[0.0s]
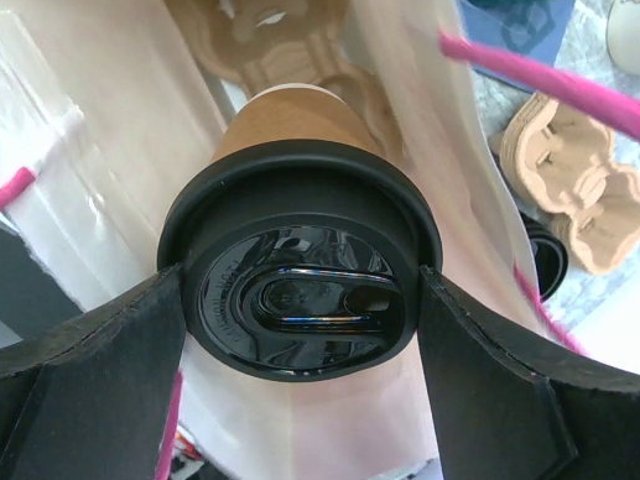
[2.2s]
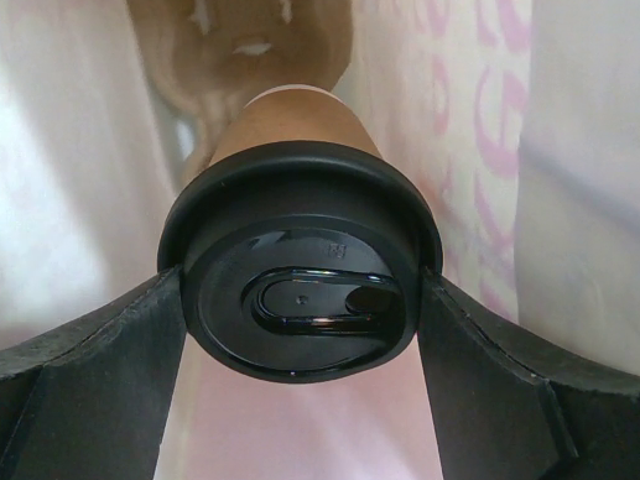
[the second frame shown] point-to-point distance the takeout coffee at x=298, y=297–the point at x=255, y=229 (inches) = 1.2
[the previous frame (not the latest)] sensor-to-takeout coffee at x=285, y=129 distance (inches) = 5.9
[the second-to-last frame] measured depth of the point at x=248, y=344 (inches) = 6.0
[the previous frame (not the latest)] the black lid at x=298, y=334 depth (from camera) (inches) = 5.9
